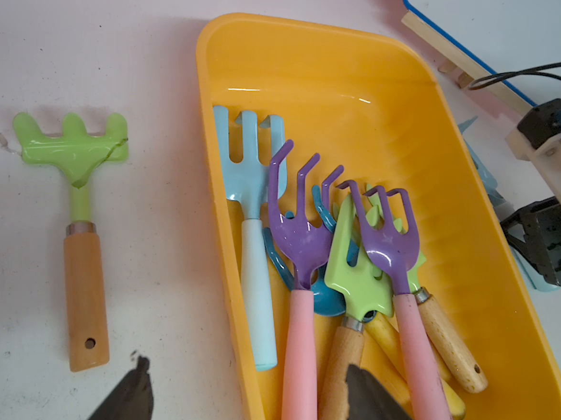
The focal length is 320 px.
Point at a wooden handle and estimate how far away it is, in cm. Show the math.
Pixel: (89, 345)
Edges: (67, 302), (104, 300)
Size in the image = √((104 − 67)² + (302 − 300)²) = 37 px
Actual size ≈ 2.2 cm
Distance from the camera = focal length × actual size ÷ size in the image = 320 × 2.2 ÷ 37 = 19.0 cm
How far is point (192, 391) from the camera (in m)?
0.223
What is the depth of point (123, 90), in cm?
28.6
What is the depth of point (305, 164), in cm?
29.2
